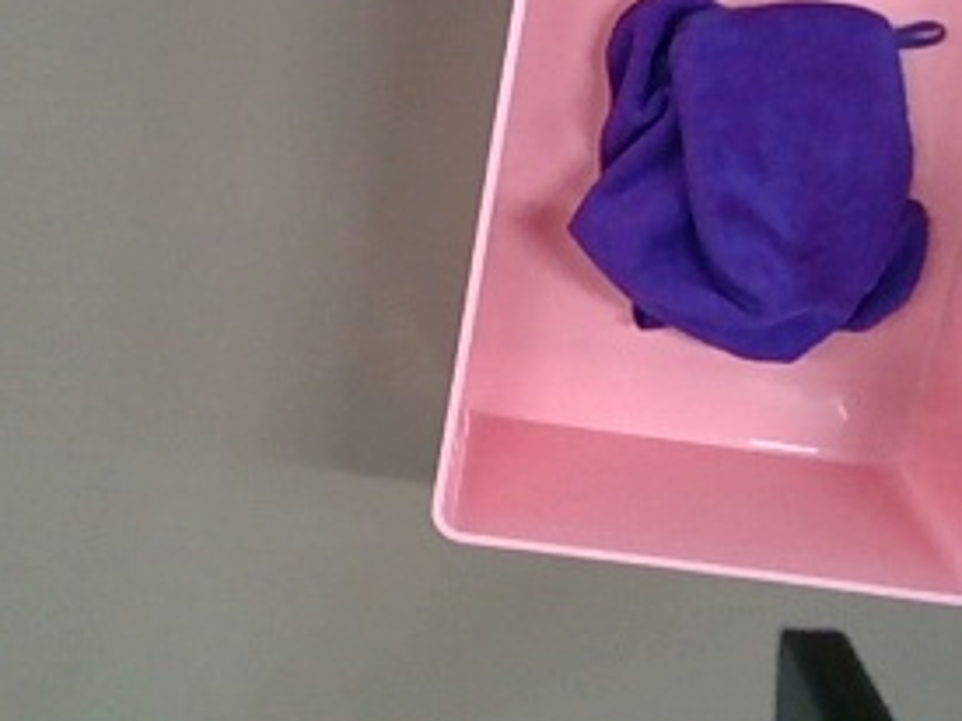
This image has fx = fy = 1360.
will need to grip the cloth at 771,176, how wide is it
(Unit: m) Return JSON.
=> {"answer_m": 0.141}
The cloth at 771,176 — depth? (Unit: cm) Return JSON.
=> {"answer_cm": 58.3}
